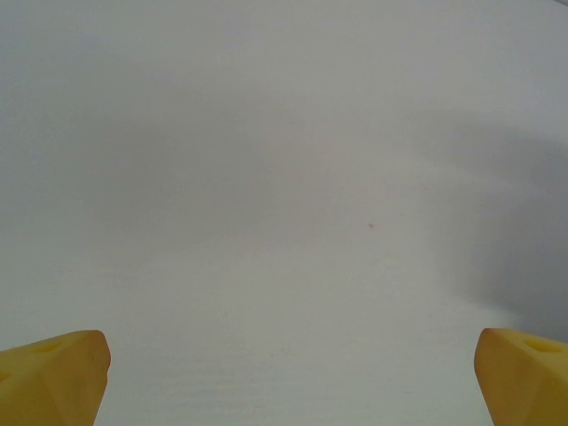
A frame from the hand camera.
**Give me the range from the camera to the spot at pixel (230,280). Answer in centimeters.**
20.8 cm

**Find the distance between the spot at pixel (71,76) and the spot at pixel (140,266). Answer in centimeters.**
11.7 cm

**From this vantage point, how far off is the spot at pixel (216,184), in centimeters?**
22.0 cm

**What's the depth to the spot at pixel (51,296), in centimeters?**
17.6 cm

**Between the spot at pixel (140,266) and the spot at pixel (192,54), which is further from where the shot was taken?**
the spot at pixel (192,54)

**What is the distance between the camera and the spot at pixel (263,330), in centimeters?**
20.7 cm

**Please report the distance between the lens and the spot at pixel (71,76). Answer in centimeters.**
20.6 cm

